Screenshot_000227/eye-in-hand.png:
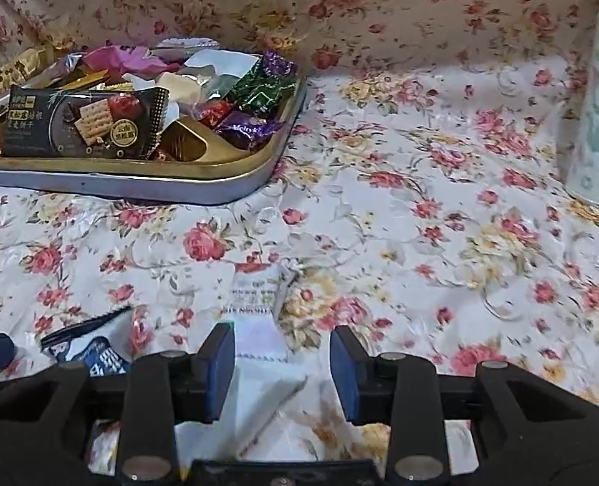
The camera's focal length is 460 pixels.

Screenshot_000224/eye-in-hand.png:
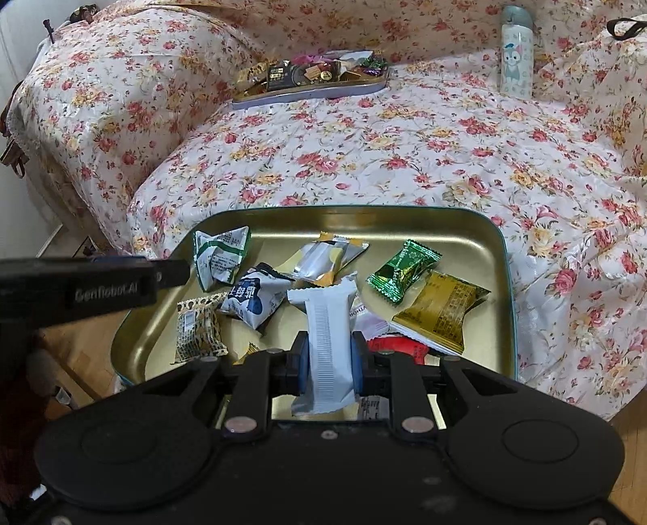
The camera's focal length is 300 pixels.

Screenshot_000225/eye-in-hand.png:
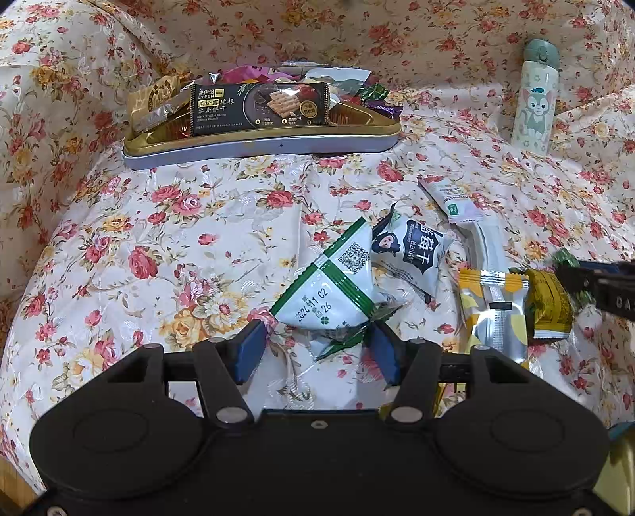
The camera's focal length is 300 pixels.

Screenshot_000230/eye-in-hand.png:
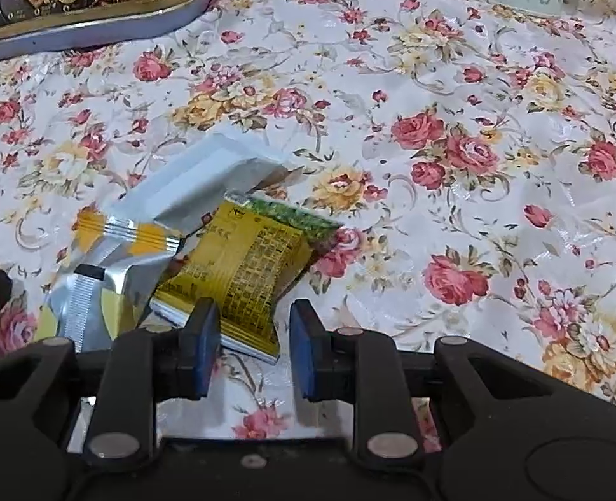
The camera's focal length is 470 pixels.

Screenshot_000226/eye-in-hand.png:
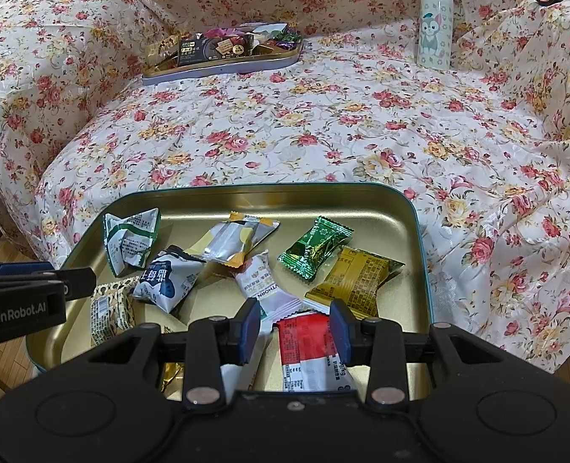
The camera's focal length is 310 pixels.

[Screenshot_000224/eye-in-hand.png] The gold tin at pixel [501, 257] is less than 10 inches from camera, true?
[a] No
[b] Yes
b
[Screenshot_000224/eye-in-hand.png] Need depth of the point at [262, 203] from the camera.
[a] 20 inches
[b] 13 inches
b
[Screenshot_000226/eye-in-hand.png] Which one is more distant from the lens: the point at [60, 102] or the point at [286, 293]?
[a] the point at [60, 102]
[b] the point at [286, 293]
a
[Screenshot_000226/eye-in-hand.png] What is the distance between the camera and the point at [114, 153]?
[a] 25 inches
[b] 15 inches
b
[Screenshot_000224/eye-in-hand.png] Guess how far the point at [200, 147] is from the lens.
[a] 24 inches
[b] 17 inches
b
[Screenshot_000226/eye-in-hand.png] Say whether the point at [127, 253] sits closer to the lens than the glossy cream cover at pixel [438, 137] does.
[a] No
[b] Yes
b
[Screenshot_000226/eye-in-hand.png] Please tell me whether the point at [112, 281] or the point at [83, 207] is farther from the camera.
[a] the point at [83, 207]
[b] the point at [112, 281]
a
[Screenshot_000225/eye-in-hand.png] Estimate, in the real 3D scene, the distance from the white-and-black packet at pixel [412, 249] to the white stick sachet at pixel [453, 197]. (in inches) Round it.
3 inches.
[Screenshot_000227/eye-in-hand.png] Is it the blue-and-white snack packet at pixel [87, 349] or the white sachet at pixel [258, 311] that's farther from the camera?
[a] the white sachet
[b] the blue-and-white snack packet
a
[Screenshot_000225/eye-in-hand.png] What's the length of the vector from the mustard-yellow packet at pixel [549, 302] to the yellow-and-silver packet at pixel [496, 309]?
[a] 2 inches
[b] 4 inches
a
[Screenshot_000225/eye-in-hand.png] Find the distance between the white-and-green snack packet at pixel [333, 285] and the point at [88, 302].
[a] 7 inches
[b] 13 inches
a
